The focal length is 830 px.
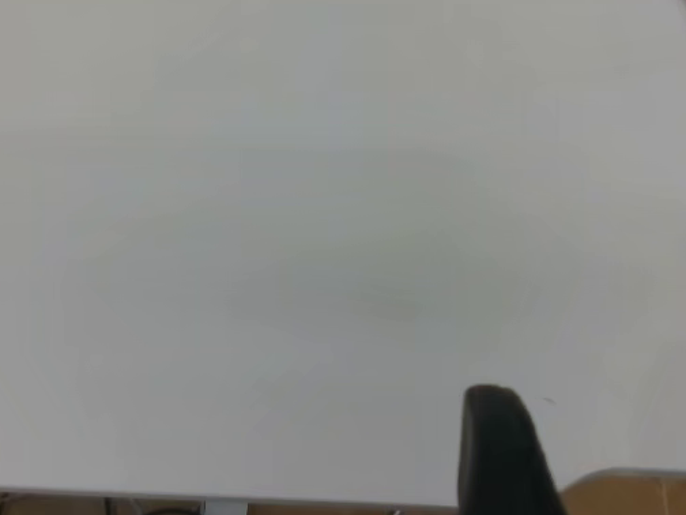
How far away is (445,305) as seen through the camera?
0.499 m

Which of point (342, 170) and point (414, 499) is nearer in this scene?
point (414, 499)

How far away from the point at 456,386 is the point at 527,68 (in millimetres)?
232

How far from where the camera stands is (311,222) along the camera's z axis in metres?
0.524

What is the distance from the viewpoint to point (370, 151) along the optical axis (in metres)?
0.546

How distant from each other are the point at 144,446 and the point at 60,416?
0.172ft

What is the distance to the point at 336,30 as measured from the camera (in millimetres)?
589

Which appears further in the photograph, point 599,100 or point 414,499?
point 599,100

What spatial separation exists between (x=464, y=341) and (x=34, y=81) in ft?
1.118

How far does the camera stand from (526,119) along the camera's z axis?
0.555 m

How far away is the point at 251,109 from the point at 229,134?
2.4cm

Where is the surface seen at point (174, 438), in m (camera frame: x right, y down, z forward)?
(-0.094, 0.101, 0.467)

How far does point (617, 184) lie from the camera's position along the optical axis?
1.746ft

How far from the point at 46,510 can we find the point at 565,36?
1.014m

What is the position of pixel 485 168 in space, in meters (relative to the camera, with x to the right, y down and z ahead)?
(0.092, -0.058, 0.539)

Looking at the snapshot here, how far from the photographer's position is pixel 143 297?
19.85 inches

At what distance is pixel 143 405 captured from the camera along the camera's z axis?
1.559ft

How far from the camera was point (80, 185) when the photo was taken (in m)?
0.538

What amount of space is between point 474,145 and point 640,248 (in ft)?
0.401

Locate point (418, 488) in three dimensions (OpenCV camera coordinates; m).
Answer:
(0.041, 0.125, 0.454)
